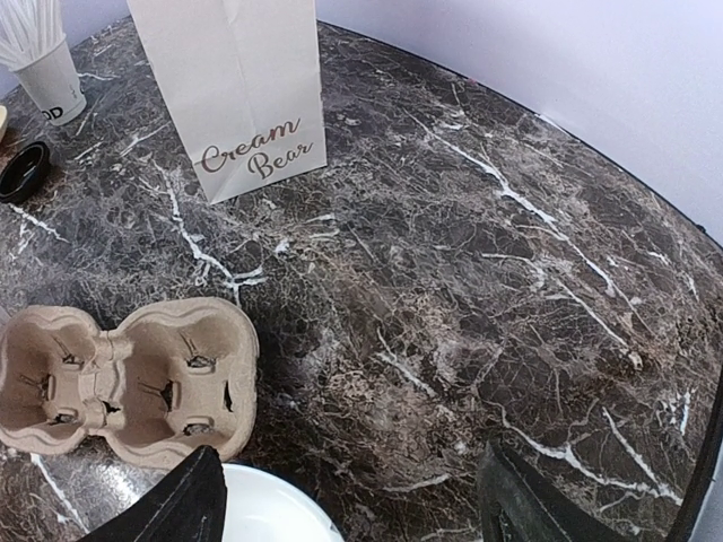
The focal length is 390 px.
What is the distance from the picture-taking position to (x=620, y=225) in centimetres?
31.8

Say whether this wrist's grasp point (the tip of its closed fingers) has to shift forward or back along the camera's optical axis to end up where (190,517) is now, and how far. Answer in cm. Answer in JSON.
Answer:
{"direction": "back", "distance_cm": 2.1}

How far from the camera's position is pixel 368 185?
0.334 m

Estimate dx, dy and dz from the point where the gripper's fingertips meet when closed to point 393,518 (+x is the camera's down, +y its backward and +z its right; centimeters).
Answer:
(9.9, -11.0, 2.6)

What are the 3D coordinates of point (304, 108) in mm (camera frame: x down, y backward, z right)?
(-125, -278, -36)

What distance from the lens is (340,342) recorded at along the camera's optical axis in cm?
26.2

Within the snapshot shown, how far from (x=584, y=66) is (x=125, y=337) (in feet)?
1.659

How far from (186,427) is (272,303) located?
0.108m

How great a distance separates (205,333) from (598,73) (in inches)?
18.17

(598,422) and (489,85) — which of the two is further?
(489,85)

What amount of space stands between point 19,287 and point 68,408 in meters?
0.149

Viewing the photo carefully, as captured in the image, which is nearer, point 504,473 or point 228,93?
point 504,473

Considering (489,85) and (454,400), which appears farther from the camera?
(489,85)

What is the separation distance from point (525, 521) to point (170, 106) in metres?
0.283

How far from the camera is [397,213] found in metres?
0.318

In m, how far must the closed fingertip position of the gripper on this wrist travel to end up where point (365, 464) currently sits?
0.145

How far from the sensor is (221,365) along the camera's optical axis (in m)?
0.251

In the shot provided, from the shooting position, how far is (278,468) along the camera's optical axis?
219 mm

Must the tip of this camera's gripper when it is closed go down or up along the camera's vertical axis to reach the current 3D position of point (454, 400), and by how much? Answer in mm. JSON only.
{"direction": "down", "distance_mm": 33}

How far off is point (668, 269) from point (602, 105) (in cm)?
20.0

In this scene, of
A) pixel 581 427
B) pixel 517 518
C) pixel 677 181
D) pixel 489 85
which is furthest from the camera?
pixel 489 85

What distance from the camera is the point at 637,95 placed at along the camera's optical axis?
31.3 cm

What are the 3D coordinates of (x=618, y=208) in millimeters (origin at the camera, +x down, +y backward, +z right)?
(-65, -328, 274)

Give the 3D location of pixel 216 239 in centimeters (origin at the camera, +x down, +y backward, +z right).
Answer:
(-2.6, -30.5, -11.1)

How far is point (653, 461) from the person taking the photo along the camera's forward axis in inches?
8.19

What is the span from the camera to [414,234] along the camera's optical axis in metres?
0.308

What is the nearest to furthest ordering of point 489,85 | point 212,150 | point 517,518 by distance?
point 517,518 < point 212,150 < point 489,85
